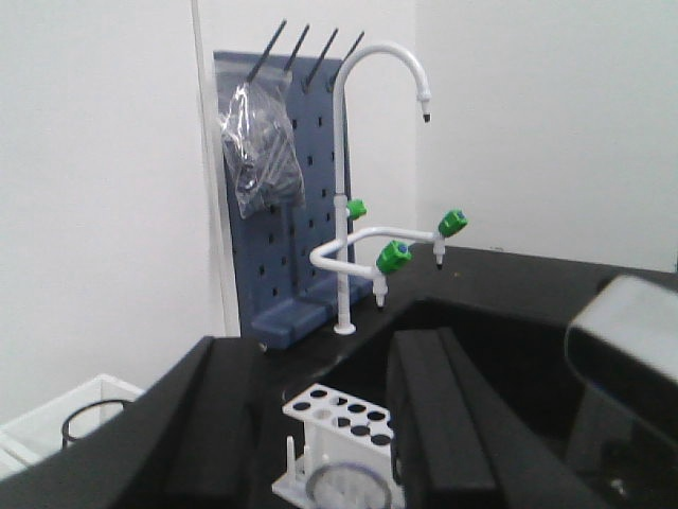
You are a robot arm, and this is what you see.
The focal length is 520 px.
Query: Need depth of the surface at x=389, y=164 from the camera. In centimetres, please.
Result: 149.3 cm.
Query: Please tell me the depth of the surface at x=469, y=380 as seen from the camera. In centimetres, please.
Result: The camera is 10.0 cm from the surface at x=469, y=380.
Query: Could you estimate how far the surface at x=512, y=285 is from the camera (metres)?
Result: Depth: 1.284 m.
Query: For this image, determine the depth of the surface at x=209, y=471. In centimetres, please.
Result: Roughly 7.7 cm.
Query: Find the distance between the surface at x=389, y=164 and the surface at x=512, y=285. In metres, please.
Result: Roughly 0.474 m in a straight line.
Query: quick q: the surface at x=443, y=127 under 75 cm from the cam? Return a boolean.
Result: False
